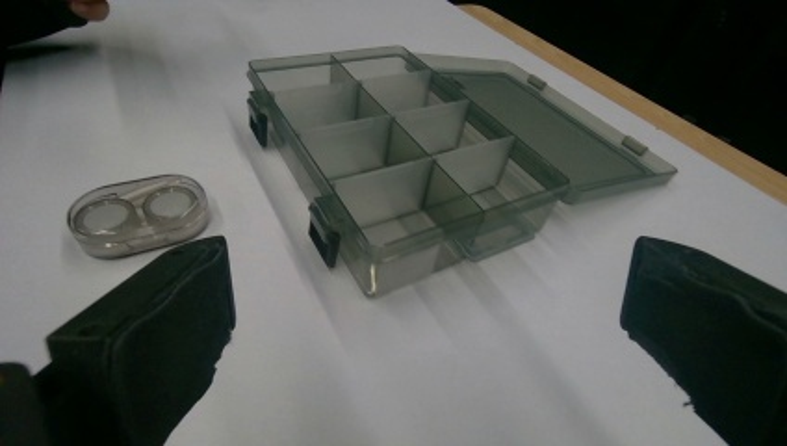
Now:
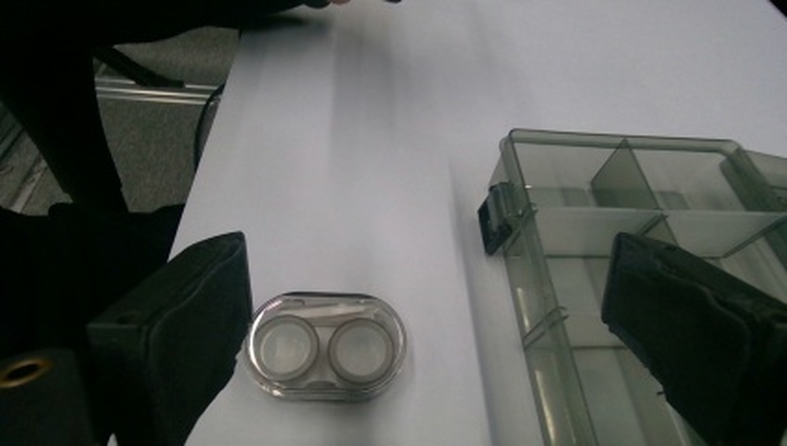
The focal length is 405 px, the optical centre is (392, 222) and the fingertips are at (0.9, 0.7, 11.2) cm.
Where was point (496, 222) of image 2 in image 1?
[255, 116]
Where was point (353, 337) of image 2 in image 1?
[162, 199]
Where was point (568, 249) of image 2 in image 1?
[314, 124]
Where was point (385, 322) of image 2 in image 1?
[185, 185]
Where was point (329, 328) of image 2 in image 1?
[140, 198]
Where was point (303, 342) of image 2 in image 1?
[120, 211]
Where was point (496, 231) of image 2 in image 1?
[256, 121]
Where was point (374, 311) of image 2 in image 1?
[175, 182]
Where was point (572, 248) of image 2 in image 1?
[317, 122]
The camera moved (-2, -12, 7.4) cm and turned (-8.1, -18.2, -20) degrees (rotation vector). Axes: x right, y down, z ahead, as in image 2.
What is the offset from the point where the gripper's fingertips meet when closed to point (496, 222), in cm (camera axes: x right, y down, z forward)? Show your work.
Same point in image 1: (255, 116)
Lens distortion: small
With the camera's turn undone = (255, 116) rotated by (8.1, 18.2, 20) degrees = (437, 39)
Disparity in y = 39 - 222 = -183 px
Pixels from centre = 39 - 222 = -183 px
Depth = (focal length × move down - pixels from centre × move ahead) / disparity = (405 × (-12) - (-183) × 7.4) / (-183) = (-4860 - (-1354.2)) / (-183) = -3505.8 / (-183) = 19.2 cm
Right of the camera = (x - centre x) × depth / focal length = (496 - 392) × 19.2 / 405 = 4.9 cm
Down from the camera = (y - centre y) × depth / focal length = (222 - 222) × 19.2 / 405 = 0.0 cm
Offset = (right, down, depth) - fingertips = (4.9, 0.0, 19.2) - (0.9, 0.7, 11.2) = (4.0, -0.7, 8.0) cm
If I closed now, would that point be between the fingertips? no
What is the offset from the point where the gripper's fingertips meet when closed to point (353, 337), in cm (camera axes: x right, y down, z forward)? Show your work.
Same point in image 1: (162, 199)
Lens distortion: small
With the camera's turn undone = (162, 199) rotated by (8.1, 18.2, 20) degrees = (333, 97)
Disparity in y = 97 - 337 = -240 px
Pixels from centre = 97 - 222 = -125 px
Depth = (focal length × move down - pixels from centre × move ahead) / disparity = (405 × (-12) - (-125) × 7.4) / (-240) = (-4860 - (-925)) / (-240) = -3935 / (-240) = 16.4 cm
Right of the camera = (x - centre x) × depth / focal length = (353 - 392) × 16.4 / 405 = -1.6 cm
Down from the camera = (y - centre y) × depth / focal length = (337 - 222) × 16.4 / 405 = 4.7 cm
Offset = (right, down, depth) - fingertips = (-1.6, 4.7, 16.4) - (0.9, 0.7, 11.2) = (-2.5, 4.0, 5.2) cm
If I closed now, would that point be between the fingertips? no
